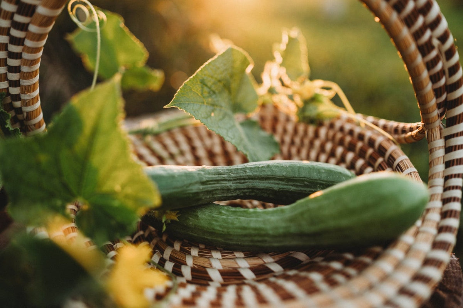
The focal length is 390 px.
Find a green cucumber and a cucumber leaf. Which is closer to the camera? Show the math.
Green cucumber: at (310, 218), depth ≈ 24.0 cm
Cucumber leaf: at (226, 102), depth ≈ 33.6 cm
Compare the depths: 24.0 < 33.6
Closer: green cucumber
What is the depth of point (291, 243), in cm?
25.2
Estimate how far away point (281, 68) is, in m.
0.388
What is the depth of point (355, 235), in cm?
22.7
